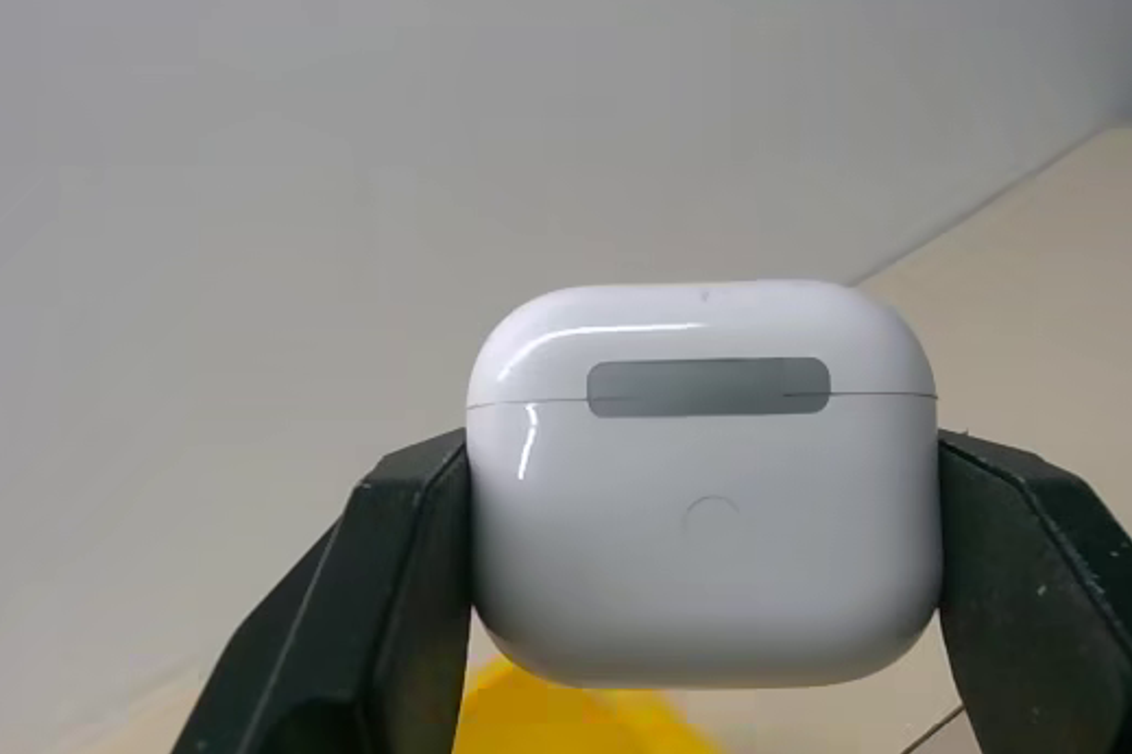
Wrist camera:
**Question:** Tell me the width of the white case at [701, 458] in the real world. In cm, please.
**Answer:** 4.8 cm

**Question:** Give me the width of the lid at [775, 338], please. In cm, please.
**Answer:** 1.4 cm

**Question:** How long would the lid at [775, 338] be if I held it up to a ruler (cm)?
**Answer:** 4.6 cm

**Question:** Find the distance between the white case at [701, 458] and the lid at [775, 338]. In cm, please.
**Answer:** 1.4 cm

